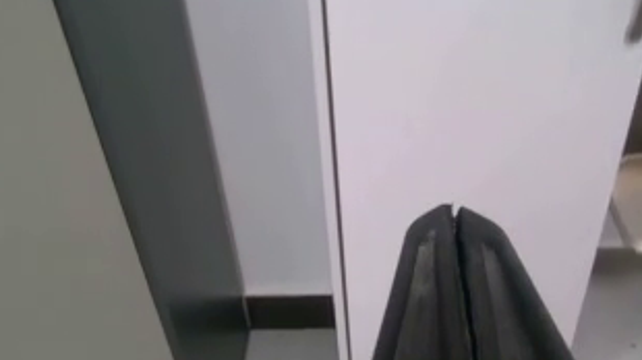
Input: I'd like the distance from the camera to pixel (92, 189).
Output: Somewhere near 639 millimetres.
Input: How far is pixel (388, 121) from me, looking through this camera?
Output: I'd say 567 millimetres.
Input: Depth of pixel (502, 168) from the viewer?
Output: The depth is 584 millimetres.
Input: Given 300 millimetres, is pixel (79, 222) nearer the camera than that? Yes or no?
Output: no
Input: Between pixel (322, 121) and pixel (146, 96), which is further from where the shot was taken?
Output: My answer is pixel (146, 96).
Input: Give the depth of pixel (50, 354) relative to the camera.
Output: The camera is 776 millimetres from pixel (50, 354).
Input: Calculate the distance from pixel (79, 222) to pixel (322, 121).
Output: About 262 millimetres, straight-line.
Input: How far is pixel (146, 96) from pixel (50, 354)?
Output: I'd say 319 millimetres.
